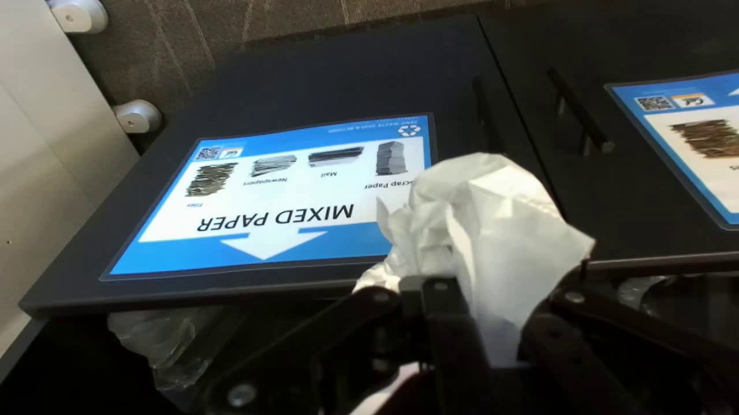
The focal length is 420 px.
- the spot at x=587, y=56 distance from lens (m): 0.52
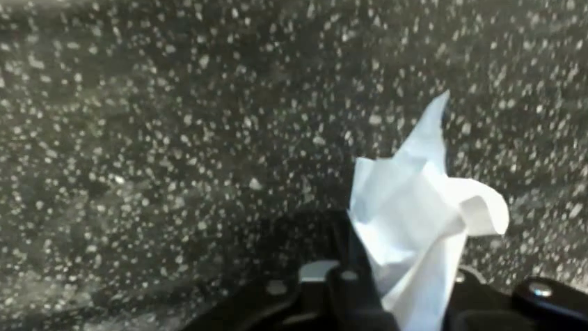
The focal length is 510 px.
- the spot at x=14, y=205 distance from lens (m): 0.16
